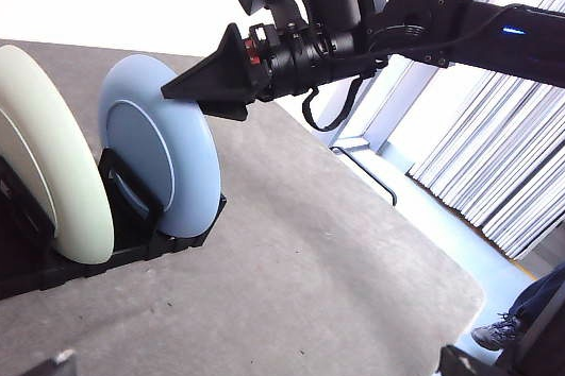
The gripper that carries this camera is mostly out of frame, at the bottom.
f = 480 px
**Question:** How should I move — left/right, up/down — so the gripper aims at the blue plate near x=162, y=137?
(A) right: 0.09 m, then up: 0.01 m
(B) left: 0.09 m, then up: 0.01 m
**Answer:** B

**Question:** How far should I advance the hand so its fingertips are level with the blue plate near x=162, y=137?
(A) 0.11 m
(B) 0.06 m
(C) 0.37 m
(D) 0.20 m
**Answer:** C

